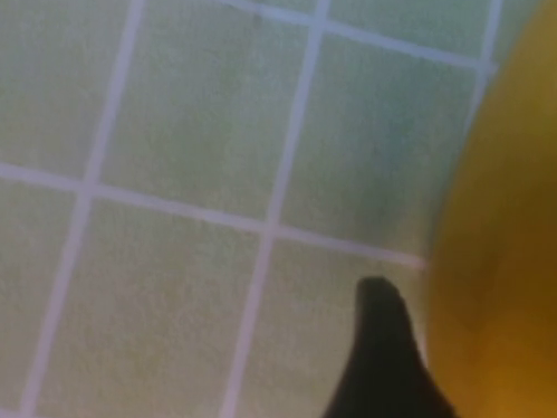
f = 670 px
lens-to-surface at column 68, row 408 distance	5.7 in.
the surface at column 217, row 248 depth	6.0 in.
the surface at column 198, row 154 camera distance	6.1 in.
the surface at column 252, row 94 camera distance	6.2 in.
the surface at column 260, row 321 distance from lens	6.0 in.
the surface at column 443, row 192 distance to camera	6.4 in.
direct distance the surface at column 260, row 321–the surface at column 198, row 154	1.6 in.
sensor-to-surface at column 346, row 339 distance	6.2 in.
